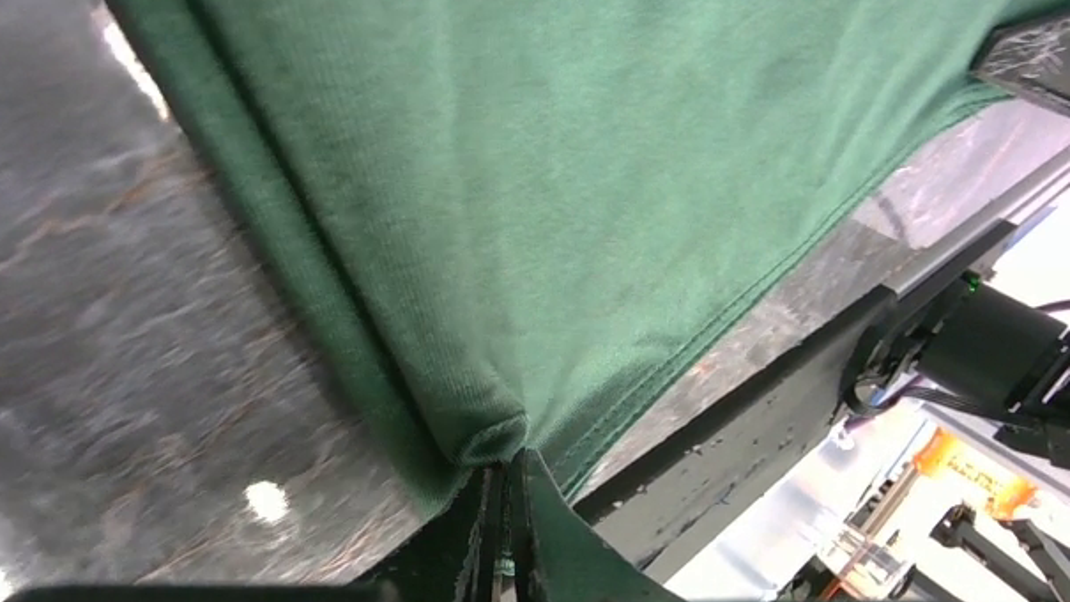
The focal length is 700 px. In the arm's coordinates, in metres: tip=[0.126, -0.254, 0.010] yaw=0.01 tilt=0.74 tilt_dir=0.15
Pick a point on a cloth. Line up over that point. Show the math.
Cloth: pixel (517, 174)
Spot straight below the gripper: (487, 450)
Offset right in the image ~ 0.009 m
Offset up in the image ~ 0.063 m
Image right, in the arm's axes = (cos(yaw), sin(yaw)) = (cos(0.01), sin(0.01)) = (1.000, 0.010)
Image up, in the arm's axes = (-sin(yaw), cos(yaw)) = (-0.010, 1.000)
Move = offset right * image right + offset up * image up = 0.009 * (1.000, 0.010) + 0.063 * (-0.010, 1.000) = (0.008, 0.063) m
Target = tip + move = (0.126, -0.254) + (0.008, 0.063) = (0.134, -0.191) m
Distance to move = sqrt(0.008**2 + 0.063**2) = 0.064 m
Already lined up (within 0.02 m)? 0.064 >= 0.02, so no
